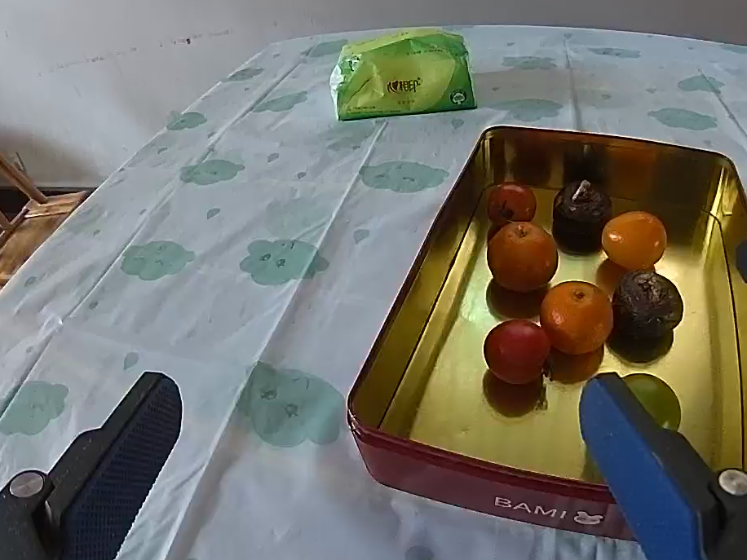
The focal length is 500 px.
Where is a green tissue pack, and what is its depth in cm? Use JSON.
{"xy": [417, 70], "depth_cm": 45.3}
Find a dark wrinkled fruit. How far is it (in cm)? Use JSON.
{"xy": [648, 302], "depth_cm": 22.8}
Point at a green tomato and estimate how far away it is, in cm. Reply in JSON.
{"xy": [652, 390], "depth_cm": 18.2}
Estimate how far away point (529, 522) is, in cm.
17.6
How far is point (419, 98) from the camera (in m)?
0.461
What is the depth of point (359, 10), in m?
0.939
